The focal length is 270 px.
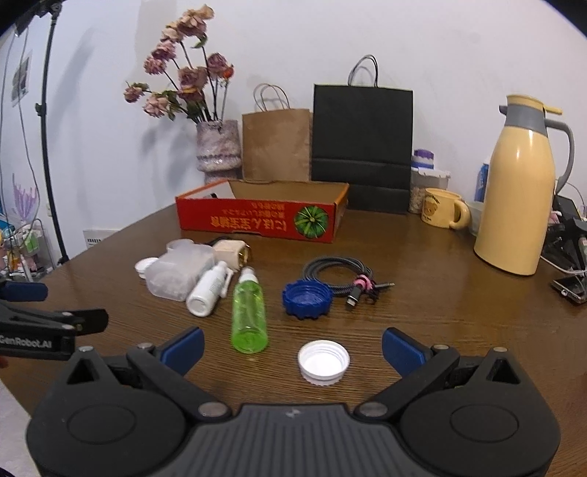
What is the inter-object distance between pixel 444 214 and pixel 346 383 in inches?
20.45

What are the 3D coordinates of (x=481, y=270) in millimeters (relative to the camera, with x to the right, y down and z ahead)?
(316, 10, 384)

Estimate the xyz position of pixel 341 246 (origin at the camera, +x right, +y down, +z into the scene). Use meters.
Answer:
(0.081, -0.033, 0.472)

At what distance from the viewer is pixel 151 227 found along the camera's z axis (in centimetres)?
58.1

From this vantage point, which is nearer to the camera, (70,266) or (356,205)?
(70,266)

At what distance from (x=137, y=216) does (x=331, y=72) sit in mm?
928

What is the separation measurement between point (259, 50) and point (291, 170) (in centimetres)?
42.2

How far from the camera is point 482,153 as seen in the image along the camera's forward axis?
64.1cm

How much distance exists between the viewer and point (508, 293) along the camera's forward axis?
1.042ft

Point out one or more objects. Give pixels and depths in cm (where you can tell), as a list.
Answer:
- red cardboard box [256, 219]: 49.5 cm
- yellow thermos [517, 187]: 32.3 cm
- flower vase [218, 150]: 70.0 cm
- blue cap [307, 298]
- white spray bottle [207, 289]: 29.1 cm
- yellow mug [444, 212]: 56.4 cm

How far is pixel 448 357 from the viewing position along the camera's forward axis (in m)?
0.077

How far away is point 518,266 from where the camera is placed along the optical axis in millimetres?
357

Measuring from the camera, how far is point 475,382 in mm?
61

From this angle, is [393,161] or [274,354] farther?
[393,161]

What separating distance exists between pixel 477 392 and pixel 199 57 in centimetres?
102.9

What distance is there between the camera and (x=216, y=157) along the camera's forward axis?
70.9cm

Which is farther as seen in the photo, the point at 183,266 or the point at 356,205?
the point at 356,205

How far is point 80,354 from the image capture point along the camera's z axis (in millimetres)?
67
